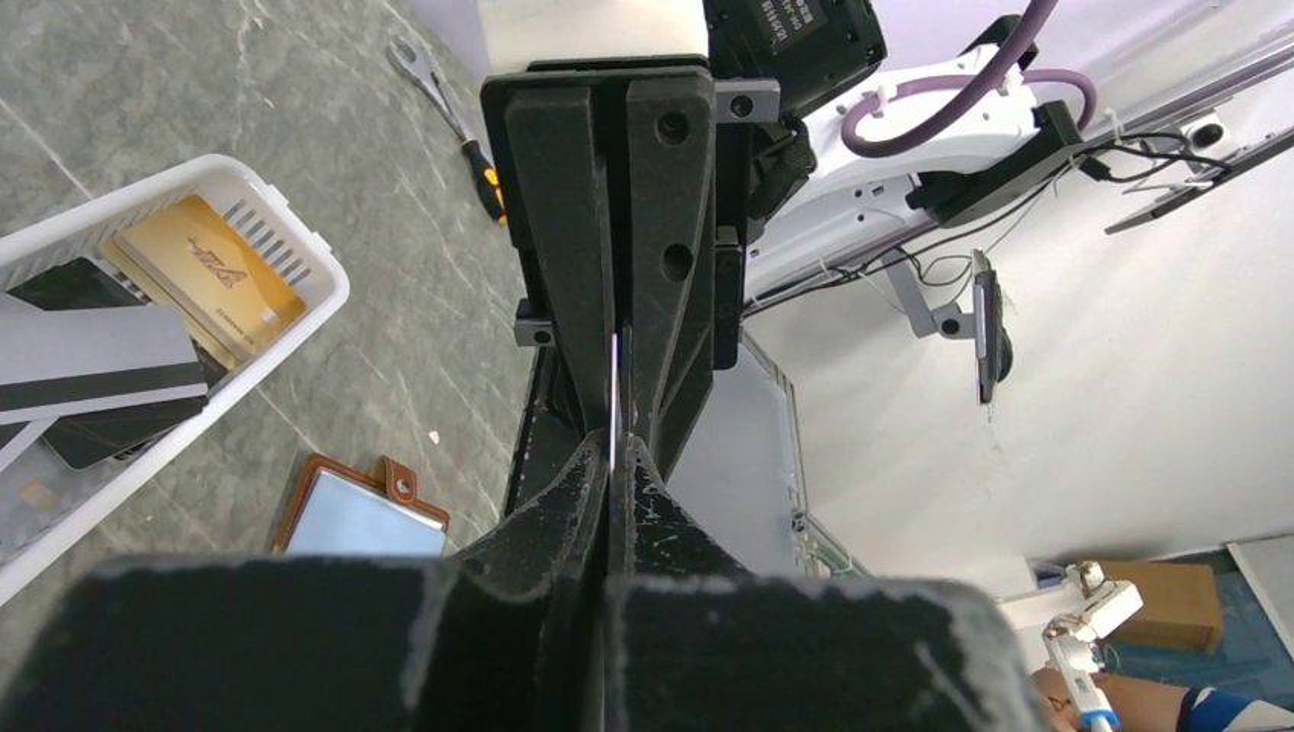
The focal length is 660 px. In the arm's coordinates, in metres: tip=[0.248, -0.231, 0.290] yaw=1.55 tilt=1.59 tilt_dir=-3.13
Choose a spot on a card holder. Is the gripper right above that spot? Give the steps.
Card holder: pixel (392, 481)
Going straight down, the gripper lands at: (131, 673)
Error right in the image ≈ 0.076 m
Error up in the image ≈ 0.125 m
Image right, in the arm's axes = (cos(yaw), sin(yaw)) = (cos(1.55), sin(1.55)) = (0.021, 1.000)
Image up, in the arm's axes = (-sin(yaw), cos(yaw)) = (-1.000, 0.021)
Move = error right × image right + error up × image up = 0.076 × (0.021, 1.000) + 0.125 × (-1.000, 0.021) = (-0.123, 0.079) m
Goal = tip + move = (0.248, -0.231) + (-0.123, 0.079) = (0.125, -0.152) m
Distance to move = √((-0.123)² + 0.079²) = 0.146 m
Lined up (within 0.02 m)? 0.146 ≥ 0.02, so no
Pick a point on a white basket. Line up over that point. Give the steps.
White basket: pixel (212, 176)
Going straight down, the gripper lands at: (131, 673)
Error right in the image ≈ -0.090 m (measured in the arm's xy plane; from this camera angle, the point appears right of the landing spot)
Error up in the image ≈ 0.235 m
Image right, in the arm's axes = (cos(yaw), sin(yaw)) = (cos(1.55), sin(1.55)) = (0.021, 1.000)
Image up, in the arm's axes = (-sin(yaw), cos(yaw)) = (-1.000, 0.021)
Move = error right × image right + error up × image up = -0.090 × (0.021, 1.000) + 0.235 × (-1.000, 0.021) = (-0.237, -0.085) m
Goal = tip + move = (0.248, -0.231) + (-0.237, -0.085) = (0.011, -0.316) m
Distance to move = √((-0.237)² + (-0.085)²) = 0.252 m
Lined up to begin with (within 0.02 m)? 0.252 ≥ 0.02, so no
